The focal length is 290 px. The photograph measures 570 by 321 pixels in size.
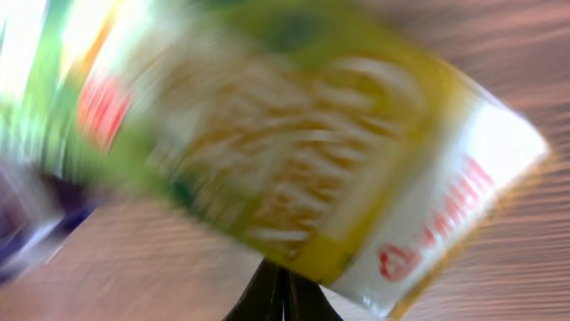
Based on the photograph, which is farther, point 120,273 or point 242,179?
point 120,273

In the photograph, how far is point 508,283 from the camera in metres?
0.113

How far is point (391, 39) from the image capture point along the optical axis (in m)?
0.083

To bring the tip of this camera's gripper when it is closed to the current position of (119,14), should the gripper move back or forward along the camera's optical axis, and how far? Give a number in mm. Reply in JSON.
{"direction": "back", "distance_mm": 18}

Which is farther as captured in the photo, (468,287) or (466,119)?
(468,287)

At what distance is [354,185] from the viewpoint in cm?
9.1

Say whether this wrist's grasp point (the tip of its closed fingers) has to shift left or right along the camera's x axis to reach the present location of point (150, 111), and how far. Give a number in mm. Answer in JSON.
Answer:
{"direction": "left", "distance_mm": 38}

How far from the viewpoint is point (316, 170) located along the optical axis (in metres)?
0.090

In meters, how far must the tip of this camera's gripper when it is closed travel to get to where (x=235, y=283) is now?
0.044

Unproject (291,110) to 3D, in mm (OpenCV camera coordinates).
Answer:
(3, -15, 86)

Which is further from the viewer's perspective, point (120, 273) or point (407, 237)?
point (120, 273)

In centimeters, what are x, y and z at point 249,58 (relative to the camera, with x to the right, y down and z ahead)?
(-0.9, -2.9, 8.3)

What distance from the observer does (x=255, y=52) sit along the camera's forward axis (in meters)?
0.083

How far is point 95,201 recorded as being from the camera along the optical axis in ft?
0.381

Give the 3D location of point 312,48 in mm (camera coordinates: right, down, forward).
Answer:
(9, -32, 83)

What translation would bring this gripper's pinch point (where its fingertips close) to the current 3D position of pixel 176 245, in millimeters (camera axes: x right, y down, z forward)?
(-45, 2, 28)

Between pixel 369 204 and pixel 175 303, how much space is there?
0.347 ft

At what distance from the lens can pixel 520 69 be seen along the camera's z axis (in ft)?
0.276

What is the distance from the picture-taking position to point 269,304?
0.200 ft

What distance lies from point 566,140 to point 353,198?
2.73 inches

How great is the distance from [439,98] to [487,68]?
0.016m

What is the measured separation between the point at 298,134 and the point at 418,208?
4.8 cm

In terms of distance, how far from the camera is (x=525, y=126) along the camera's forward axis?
0.089m

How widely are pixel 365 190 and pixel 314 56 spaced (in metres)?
0.044

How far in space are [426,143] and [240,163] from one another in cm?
5.8
